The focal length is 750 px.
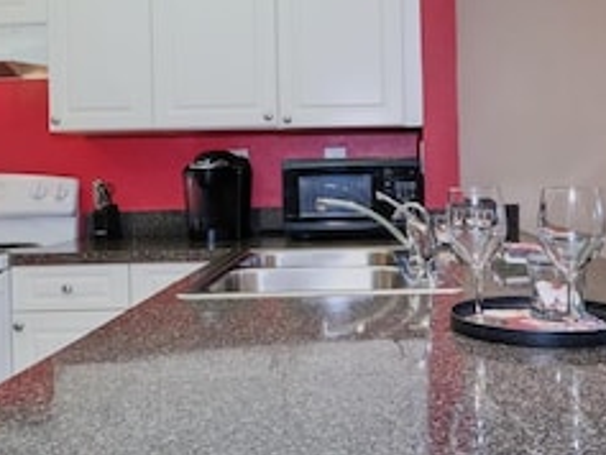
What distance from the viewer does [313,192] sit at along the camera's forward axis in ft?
9.07

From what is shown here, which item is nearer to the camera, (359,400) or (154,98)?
(359,400)

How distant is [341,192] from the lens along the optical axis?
277 cm

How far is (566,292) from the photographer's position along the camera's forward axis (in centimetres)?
99

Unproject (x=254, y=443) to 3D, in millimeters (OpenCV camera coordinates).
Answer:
(-33, 161, 583)

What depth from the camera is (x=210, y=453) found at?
57cm

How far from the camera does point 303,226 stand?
9.13 feet

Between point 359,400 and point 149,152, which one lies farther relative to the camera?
point 149,152

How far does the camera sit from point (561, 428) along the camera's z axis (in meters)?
0.58

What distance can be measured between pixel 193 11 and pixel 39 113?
32.4 inches

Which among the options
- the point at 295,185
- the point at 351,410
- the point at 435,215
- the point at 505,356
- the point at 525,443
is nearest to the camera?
the point at 525,443

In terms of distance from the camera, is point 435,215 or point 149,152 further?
point 149,152

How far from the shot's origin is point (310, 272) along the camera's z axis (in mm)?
1804

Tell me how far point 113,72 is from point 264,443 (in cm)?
251

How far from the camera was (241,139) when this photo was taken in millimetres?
3124

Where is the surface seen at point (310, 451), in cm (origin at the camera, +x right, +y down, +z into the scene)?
(1, 16, 56)

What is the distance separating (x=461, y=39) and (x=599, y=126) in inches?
24.4

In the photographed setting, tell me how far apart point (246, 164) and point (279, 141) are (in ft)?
0.78

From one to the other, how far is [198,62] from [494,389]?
2.36 metres

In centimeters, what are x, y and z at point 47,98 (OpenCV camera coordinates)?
(-103, -54, 317)

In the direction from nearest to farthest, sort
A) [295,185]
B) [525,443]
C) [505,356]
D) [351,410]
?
[525,443] < [351,410] < [505,356] < [295,185]

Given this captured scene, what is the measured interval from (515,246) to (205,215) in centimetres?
146

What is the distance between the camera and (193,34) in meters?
2.85
